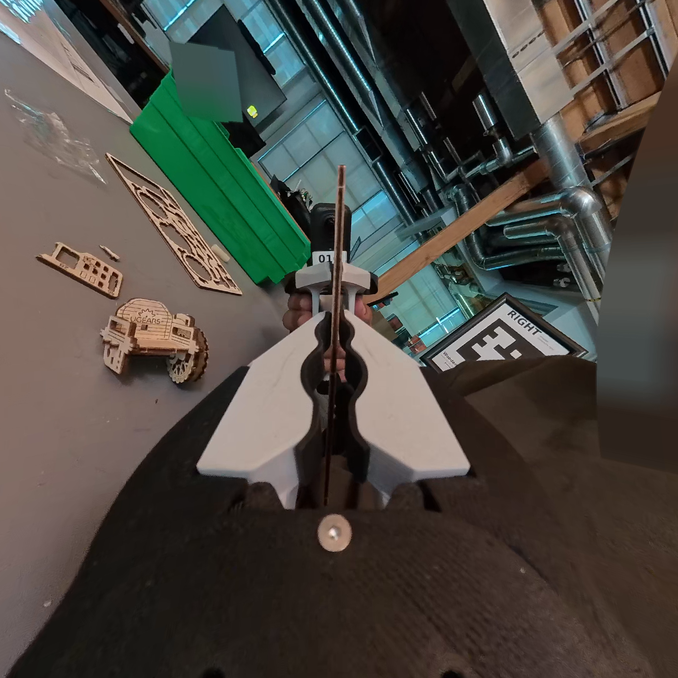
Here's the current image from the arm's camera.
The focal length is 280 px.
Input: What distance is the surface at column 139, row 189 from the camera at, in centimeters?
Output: 29.9 centimeters
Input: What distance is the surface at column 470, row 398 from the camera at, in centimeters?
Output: 33.0 centimeters
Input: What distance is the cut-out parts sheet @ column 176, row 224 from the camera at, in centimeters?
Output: 32.2 centimeters
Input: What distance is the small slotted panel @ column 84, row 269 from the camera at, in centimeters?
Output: 16.6 centimeters
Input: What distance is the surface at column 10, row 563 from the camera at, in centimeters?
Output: 8.0 centimeters
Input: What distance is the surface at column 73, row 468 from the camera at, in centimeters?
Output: 10.5 centimeters
